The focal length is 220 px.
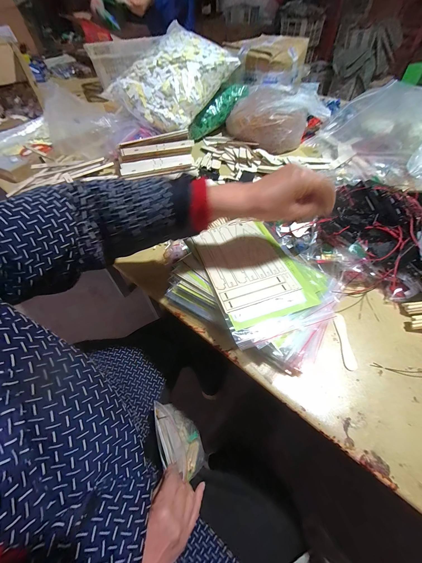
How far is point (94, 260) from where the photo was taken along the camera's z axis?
306 millimetres

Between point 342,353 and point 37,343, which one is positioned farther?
point 342,353

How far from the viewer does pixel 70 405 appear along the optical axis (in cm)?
19.2

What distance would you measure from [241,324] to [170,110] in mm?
636

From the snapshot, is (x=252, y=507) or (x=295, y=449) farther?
(x=295, y=449)

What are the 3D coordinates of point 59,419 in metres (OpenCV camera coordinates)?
(-0.126, 0.114, 0.182)

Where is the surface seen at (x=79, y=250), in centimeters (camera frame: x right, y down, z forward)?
(-16.5, -3.8, 27.4)

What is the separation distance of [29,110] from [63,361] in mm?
1236

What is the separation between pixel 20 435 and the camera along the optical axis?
0.160 metres

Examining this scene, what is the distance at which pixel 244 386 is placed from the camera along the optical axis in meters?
0.908

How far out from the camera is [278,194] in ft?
0.925

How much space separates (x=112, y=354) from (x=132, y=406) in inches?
4.94

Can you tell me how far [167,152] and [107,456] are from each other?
0.657 metres

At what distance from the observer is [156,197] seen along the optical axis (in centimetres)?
28.0

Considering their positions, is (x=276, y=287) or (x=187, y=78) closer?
(x=276, y=287)

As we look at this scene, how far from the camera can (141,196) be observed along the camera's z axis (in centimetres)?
28.0

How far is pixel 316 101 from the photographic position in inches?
27.16

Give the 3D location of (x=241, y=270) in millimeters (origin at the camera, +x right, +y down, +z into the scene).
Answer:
(50, -18, 360)

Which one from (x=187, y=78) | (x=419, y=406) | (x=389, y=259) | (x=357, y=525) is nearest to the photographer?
(x=419, y=406)

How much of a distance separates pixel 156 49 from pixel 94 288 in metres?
1.027

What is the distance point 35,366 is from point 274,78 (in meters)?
1.062

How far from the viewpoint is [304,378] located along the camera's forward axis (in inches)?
12.71

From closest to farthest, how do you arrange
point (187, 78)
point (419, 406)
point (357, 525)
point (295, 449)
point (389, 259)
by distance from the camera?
point (419, 406)
point (389, 259)
point (187, 78)
point (295, 449)
point (357, 525)
